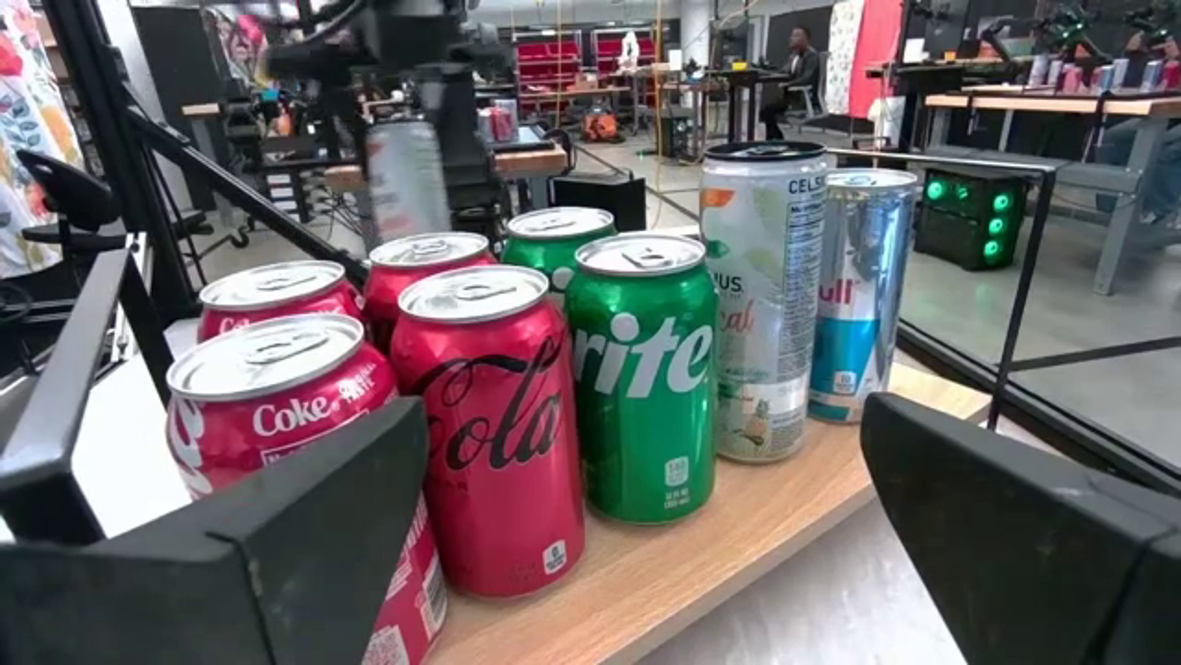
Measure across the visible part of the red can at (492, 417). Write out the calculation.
True span ≈ 13.1 cm
Edges: (468, 270), (521, 593)
Span in pixels = √((521 − 468)² + (593 − 270)²) = 327 px
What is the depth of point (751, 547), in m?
0.26
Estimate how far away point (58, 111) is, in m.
3.11
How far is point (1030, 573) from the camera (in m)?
0.07
